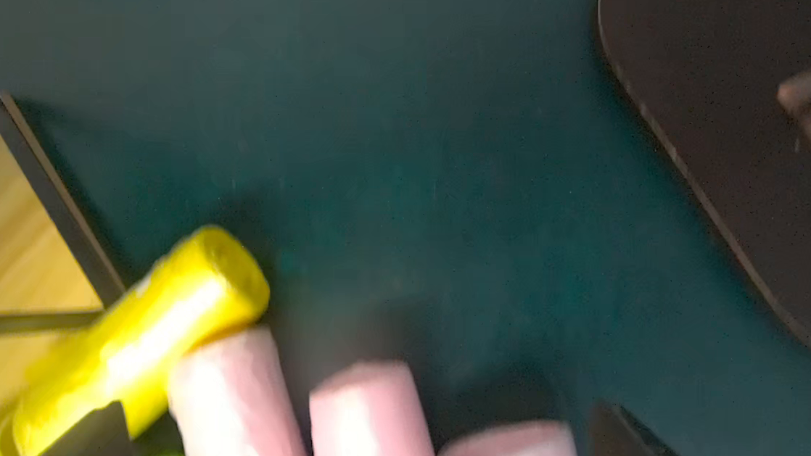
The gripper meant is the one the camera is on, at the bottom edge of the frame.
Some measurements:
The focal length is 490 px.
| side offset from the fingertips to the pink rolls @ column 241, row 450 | 2.0 inches to the left. |
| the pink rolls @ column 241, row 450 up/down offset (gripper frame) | 5.0 inches down. |
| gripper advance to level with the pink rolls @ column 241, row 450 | 3.3 inches. |
